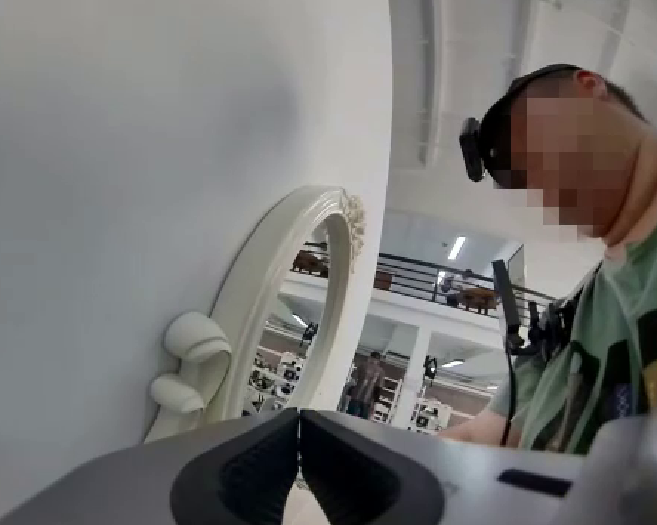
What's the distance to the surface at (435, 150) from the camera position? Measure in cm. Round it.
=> 493 cm
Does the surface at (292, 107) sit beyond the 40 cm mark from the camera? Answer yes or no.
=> no
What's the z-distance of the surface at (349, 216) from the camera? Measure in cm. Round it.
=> 52 cm
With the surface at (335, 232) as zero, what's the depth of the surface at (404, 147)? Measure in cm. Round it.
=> 461 cm
